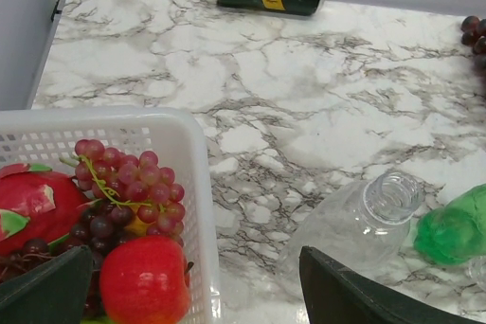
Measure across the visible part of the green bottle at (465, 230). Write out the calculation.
Real size ~ 5.9 cm
Endpoints: (457, 197), (473, 256)
Apparent size = sqrt((473 - 457)**2 + (256 - 197)**2) = 61 px
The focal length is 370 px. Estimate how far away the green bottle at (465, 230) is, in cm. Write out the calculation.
Depth = focal length * real size / apparent size = 370 * 5.9 / 61 = 35.8 cm
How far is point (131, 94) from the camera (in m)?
0.470
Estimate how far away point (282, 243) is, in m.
0.410
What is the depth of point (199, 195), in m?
0.314
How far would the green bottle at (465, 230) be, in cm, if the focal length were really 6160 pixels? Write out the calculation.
Depth = focal length * real size / apparent size = 6160 * 5.9 / 61 = 595.8 cm
